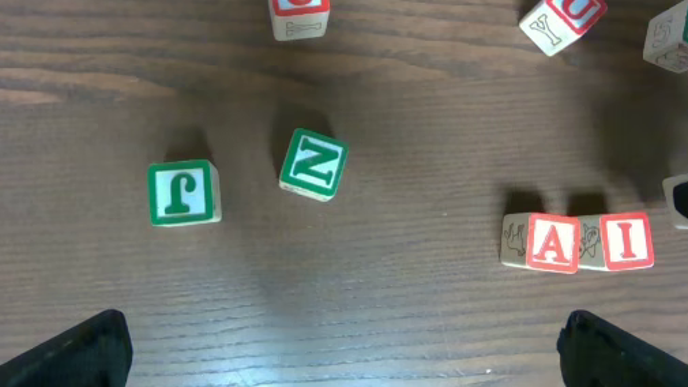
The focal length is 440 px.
Question: What's the range from the camera to the surface at (473, 29) in cm? Answer in a sentence.
Answer: It's about 27.6 centimeters away.

Question: Say the depth of the surface at (239, 337). Report lengths in cm. Tell me briefly.
Answer: Close to 24.1 centimeters.

Question: Quick one: depth of the surface at (561, 177) in cm? Tell me briefly.
Answer: Approximately 27.5 centimeters.

Question: Compute the depth of the surface at (241, 357) in camera coordinates. Report lengths in cm. Tell me briefly.
Answer: Close to 24.0 centimeters.

